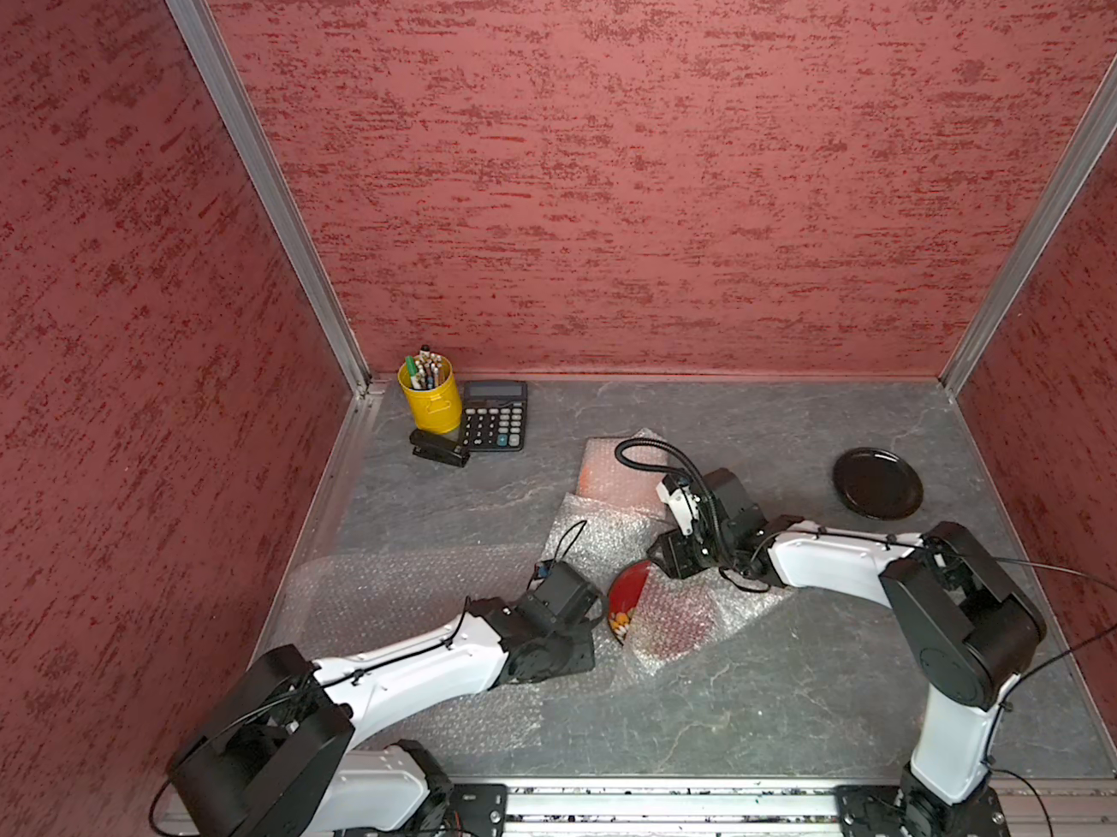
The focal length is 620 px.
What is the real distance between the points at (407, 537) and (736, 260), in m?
0.711
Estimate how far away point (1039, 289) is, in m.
1.021
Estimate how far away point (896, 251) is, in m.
1.041
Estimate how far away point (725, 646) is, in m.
0.893
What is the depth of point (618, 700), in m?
0.850
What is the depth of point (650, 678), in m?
0.859
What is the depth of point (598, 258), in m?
1.048
